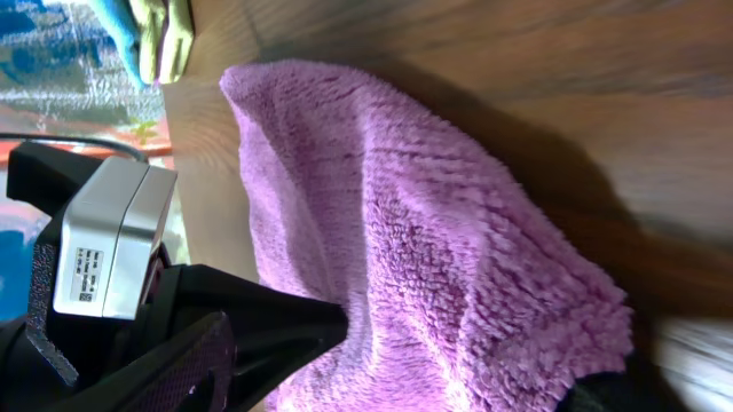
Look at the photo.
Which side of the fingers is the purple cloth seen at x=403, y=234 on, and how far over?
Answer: 0.012 meters right or so.
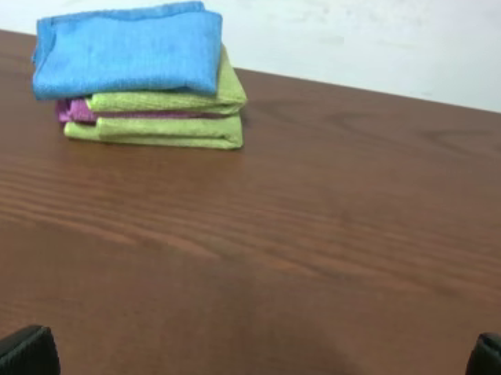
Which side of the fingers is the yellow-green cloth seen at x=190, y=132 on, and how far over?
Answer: 0.066 meters left or so.
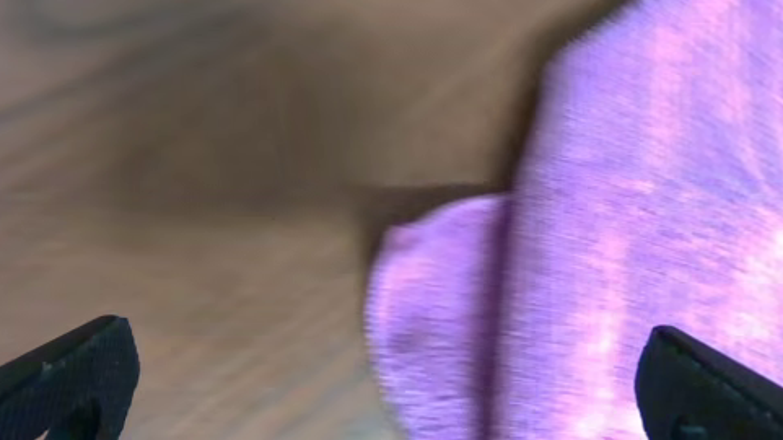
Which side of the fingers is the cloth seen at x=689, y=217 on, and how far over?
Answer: 0.115 meters right or so.
